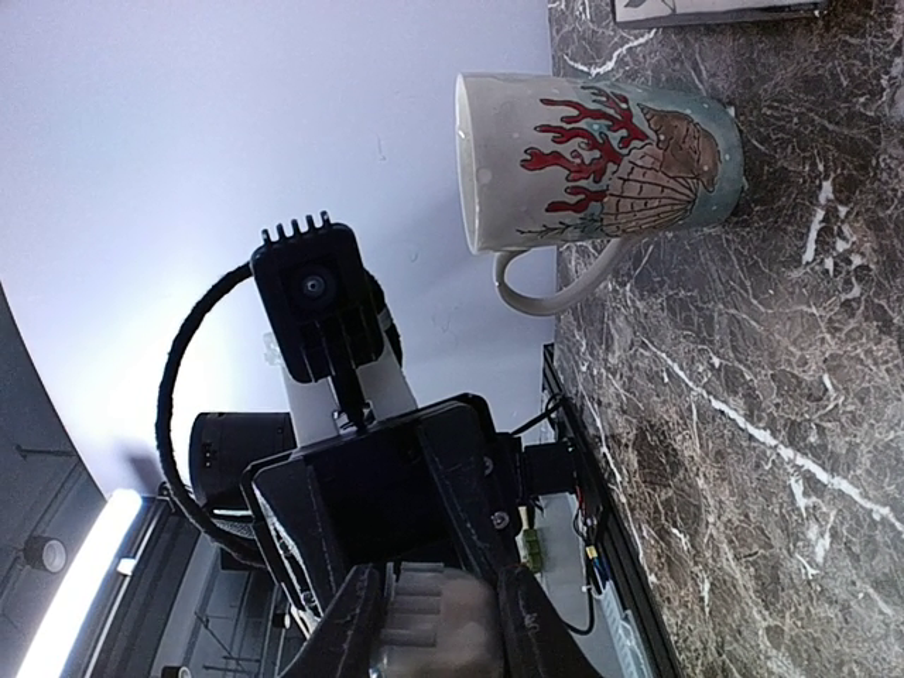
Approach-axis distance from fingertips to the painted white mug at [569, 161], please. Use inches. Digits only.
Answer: 5.6
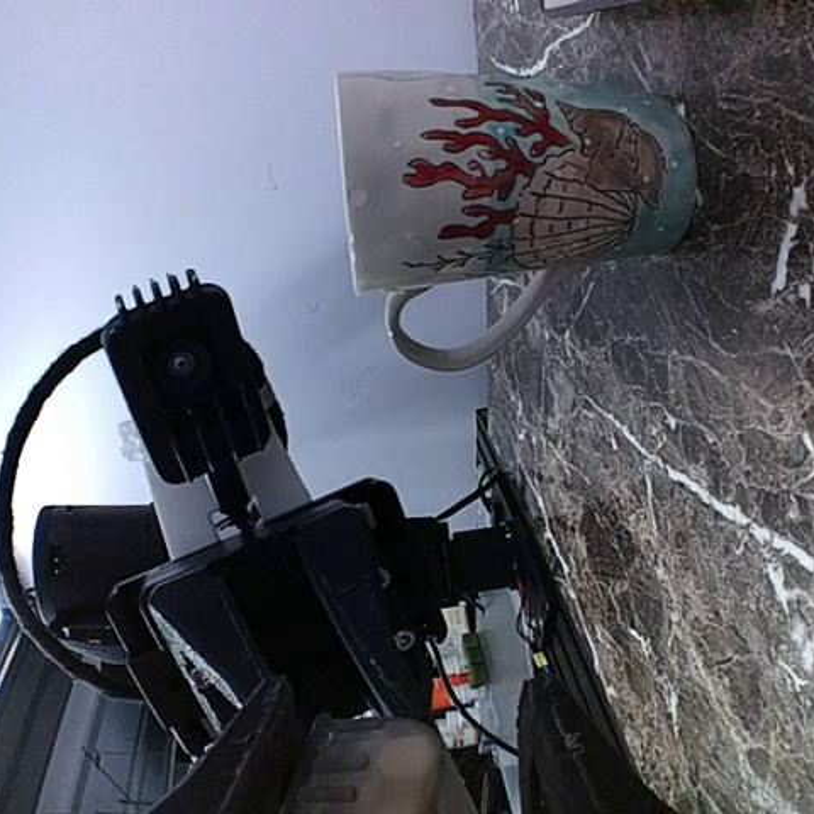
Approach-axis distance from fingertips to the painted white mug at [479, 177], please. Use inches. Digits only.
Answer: 5.5
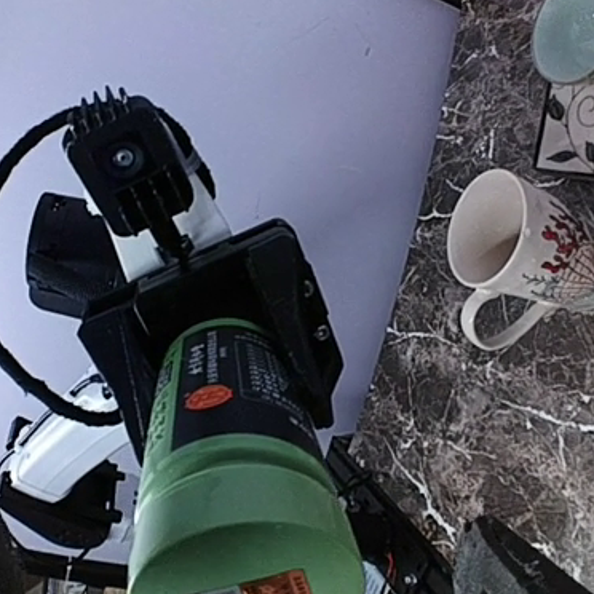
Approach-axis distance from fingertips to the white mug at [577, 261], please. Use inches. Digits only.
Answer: 10.6
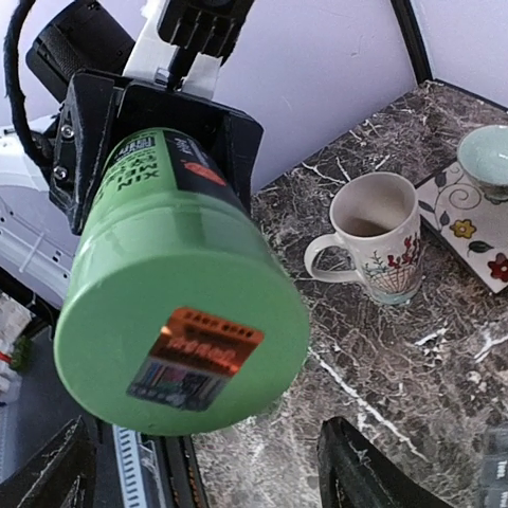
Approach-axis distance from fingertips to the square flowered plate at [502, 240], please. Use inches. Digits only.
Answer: 10.0
